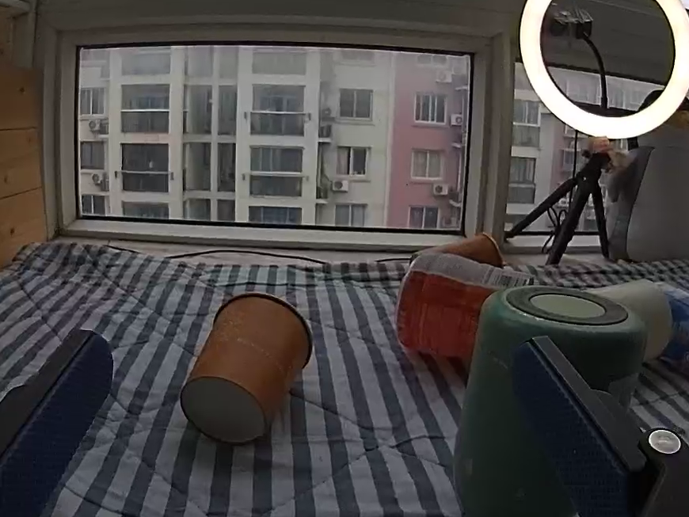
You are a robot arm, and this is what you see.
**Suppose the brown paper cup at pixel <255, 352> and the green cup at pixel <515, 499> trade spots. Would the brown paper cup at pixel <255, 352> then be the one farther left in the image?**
no

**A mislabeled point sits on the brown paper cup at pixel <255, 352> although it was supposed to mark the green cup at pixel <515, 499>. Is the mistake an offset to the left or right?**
left

